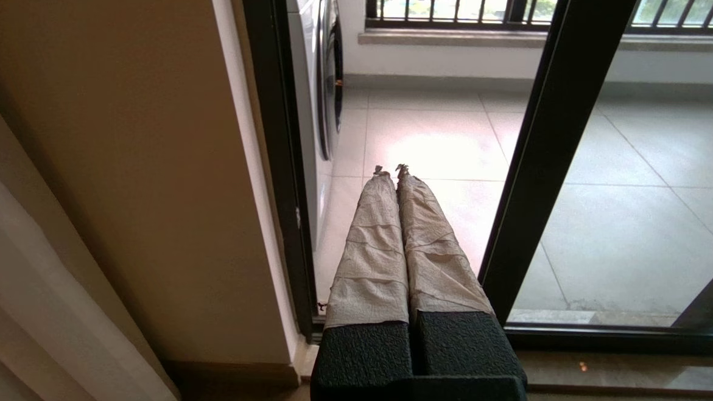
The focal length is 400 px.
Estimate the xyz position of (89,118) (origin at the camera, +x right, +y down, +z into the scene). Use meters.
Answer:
(-0.363, -0.112, 0.542)

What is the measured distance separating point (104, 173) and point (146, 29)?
10.23 inches

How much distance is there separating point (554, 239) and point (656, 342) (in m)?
0.466

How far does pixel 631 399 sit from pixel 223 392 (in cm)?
103.0

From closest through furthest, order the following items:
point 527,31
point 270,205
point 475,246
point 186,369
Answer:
point 270,205
point 186,369
point 475,246
point 527,31

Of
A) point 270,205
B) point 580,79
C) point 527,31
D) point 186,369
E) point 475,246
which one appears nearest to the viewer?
point 580,79

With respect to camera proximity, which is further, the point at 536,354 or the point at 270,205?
the point at 536,354

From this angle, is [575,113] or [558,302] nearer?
[575,113]

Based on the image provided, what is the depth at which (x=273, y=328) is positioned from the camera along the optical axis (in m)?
0.865

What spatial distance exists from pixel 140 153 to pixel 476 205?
4.190 ft

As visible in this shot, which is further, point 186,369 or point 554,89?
point 186,369

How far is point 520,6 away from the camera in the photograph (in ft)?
7.397

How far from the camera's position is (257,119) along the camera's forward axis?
0.614 metres

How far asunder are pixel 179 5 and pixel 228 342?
2.448 feet

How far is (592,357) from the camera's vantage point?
1.042 m

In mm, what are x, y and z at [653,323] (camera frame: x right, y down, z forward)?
(867, 359, 1138)

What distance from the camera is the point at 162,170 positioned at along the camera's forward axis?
592 millimetres

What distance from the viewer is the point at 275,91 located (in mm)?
586

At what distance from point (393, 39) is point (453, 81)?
0.439m

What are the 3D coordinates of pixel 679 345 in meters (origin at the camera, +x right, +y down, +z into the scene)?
(0.853, 0.384, 1.027)

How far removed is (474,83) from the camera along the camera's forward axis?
2.364 m

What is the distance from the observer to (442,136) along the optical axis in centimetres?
196.5

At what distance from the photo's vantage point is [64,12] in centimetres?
45.1
